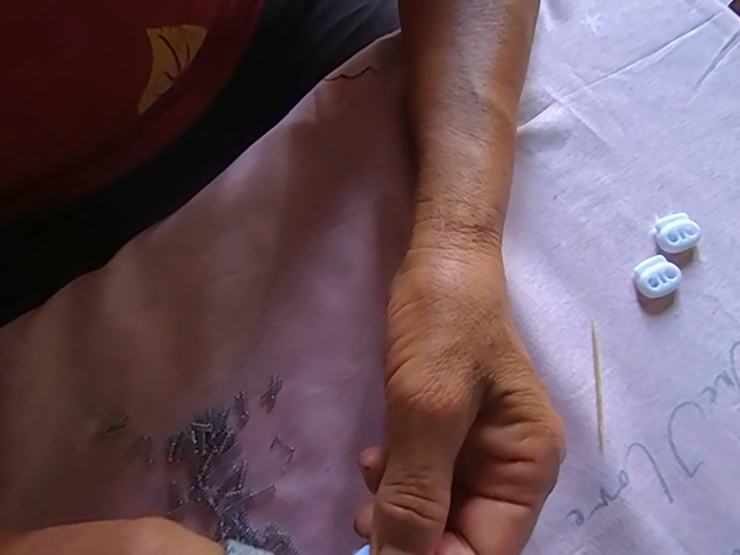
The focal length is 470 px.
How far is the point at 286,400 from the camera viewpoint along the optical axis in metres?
0.230

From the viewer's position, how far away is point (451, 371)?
148mm

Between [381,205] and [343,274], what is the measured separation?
41mm

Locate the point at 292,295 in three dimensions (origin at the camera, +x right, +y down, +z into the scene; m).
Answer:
(-0.038, 0.009, 0.240)

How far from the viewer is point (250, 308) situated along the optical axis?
0.793 ft

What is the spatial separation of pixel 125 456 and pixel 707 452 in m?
0.268

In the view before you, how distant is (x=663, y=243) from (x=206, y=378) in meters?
0.237

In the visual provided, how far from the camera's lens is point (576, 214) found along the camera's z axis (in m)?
0.242

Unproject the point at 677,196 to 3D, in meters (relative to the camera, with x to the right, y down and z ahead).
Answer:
(0.165, -0.043, 0.240)

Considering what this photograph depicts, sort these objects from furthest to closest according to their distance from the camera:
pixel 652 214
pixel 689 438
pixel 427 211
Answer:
pixel 652 214, pixel 689 438, pixel 427 211

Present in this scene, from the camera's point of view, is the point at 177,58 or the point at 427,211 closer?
the point at 427,211

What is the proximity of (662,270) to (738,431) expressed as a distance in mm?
83

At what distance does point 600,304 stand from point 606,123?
103 millimetres

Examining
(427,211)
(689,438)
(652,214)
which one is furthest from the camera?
(652,214)

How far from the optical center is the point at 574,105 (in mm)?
256

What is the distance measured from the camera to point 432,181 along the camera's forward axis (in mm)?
191

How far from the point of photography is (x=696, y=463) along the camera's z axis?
8.13 inches

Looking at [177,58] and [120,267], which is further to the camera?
[120,267]

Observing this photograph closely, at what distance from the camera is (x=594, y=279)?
0.764 feet

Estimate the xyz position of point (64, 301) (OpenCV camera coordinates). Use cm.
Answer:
(-14.8, 1.2, 24.7)

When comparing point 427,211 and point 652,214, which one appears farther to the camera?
point 652,214

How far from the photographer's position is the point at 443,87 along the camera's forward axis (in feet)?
0.669

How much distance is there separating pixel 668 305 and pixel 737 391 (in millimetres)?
51
